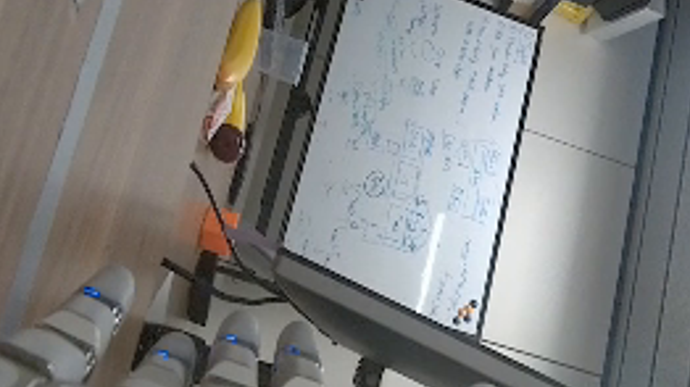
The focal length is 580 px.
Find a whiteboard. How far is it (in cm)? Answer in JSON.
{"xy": [396, 211], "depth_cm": 206.0}
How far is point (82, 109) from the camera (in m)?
0.24
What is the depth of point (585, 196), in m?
2.37
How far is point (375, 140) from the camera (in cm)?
206.9
